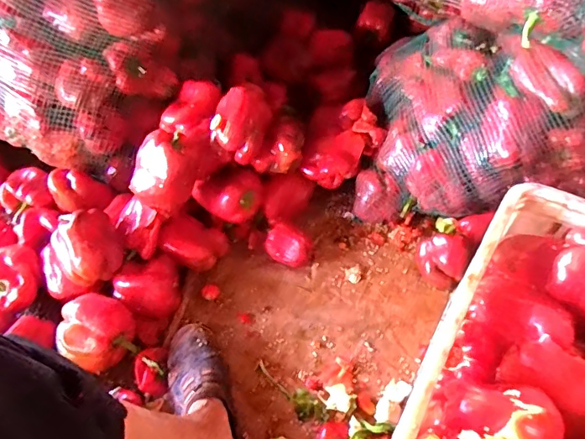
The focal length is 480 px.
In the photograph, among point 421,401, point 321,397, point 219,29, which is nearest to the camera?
point 421,401

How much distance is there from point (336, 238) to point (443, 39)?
40.3 centimetres

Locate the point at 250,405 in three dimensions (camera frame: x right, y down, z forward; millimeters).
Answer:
(-64, 281, 717)

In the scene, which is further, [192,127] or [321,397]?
[192,127]

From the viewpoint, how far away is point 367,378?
0.741m

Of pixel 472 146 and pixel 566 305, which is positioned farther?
pixel 472 146

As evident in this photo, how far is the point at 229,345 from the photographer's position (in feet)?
2.529

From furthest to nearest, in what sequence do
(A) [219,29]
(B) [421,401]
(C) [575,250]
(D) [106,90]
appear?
(A) [219,29], (D) [106,90], (C) [575,250], (B) [421,401]

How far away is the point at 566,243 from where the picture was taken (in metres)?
0.555

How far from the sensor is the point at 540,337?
50.3cm

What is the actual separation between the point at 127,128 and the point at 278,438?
57.3 cm

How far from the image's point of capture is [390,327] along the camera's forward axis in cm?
78.5

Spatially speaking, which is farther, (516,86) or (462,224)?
(462,224)

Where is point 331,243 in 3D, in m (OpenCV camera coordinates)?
(0.071, 0.043, 0.863)

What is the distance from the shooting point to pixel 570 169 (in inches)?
28.68

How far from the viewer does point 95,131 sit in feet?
2.629

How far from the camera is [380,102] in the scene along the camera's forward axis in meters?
0.884

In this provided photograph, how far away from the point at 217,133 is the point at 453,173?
382 mm

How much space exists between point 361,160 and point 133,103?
410mm

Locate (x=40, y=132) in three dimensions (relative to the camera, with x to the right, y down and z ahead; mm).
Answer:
(-420, -146, 800)

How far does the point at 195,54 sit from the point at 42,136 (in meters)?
0.295

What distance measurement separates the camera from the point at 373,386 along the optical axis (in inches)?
28.94

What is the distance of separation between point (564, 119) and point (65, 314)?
804 mm
